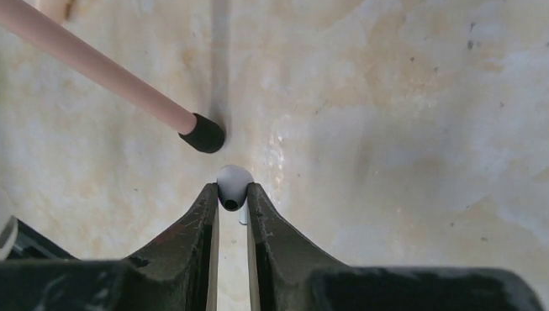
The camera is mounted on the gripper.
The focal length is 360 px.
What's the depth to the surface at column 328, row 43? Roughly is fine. 0.18 metres
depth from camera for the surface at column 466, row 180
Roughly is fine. 0.16 metres
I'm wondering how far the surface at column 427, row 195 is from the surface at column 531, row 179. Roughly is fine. 0.04 metres
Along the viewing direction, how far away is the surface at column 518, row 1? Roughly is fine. 0.14 metres
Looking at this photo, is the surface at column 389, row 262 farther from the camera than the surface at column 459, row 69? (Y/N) Y
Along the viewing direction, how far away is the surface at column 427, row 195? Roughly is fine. 0.17 metres
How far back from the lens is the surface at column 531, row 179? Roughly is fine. 0.15 metres
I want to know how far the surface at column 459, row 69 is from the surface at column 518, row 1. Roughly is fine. 0.03 metres
